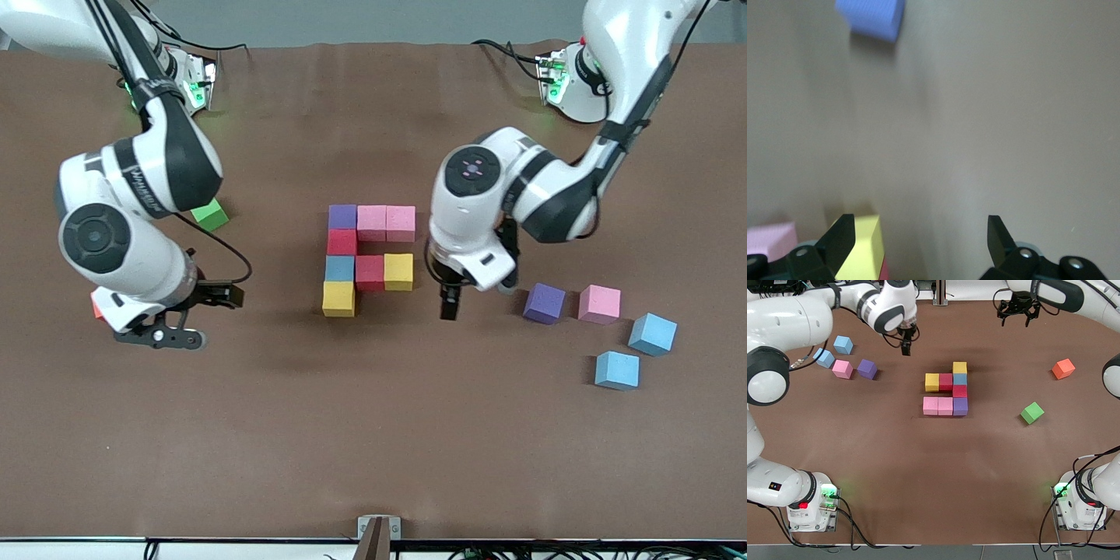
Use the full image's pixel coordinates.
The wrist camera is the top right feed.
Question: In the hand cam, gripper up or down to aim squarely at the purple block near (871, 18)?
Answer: up

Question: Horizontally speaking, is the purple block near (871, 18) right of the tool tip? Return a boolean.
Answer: false

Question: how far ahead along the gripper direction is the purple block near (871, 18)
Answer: 3.4 inches

